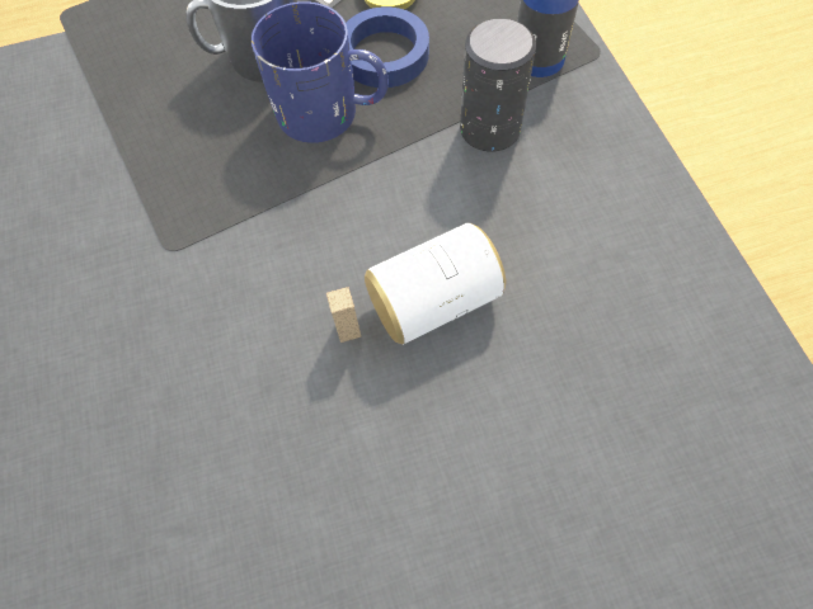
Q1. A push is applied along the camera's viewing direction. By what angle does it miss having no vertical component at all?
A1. around 64 degrees

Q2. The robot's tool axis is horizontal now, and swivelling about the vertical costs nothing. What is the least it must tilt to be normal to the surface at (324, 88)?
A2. around 1 degree

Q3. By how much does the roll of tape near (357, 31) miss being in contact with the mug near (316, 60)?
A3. around 17 millimetres

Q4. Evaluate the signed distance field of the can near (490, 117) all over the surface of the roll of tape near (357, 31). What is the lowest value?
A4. around 81 millimetres

